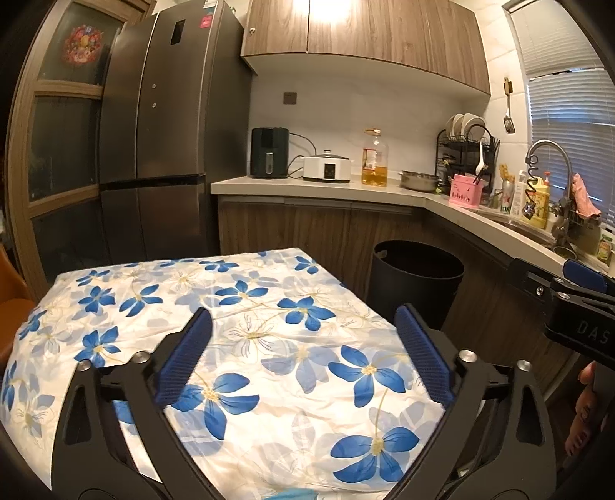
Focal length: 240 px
Q1. Can you estimate how far the spot at (326, 95) is from the bin at (416, 277)? I need it in mm.
A1. 1406 mm

Q2. I'd like the distance from the camera to the bin at (416, 277). I need it in mm.
A2. 396 mm

Q3. Depth reading at the spot at (260, 224)? I need it in mm.
A3. 1065 mm

Q4. Of the spot at (326, 95) and the spot at (249, 61), which sits deeper in the scene?
A4. The spot at (326, 95)

Q5. Which of these is closer to the viewer: the spot at (504, 260) or the spot at (339, 147)?
A5. The spot at (504, 260)

Q6. Now determine: the spot at (225, 312) or the spot at (340, 92), which is farther from the camera?
A6. The spot at (340, 92)

Q7. Q: distance between the spot at (504, 260) and the spot at (260, 224)? I need it in mm.
A7. 966 mm

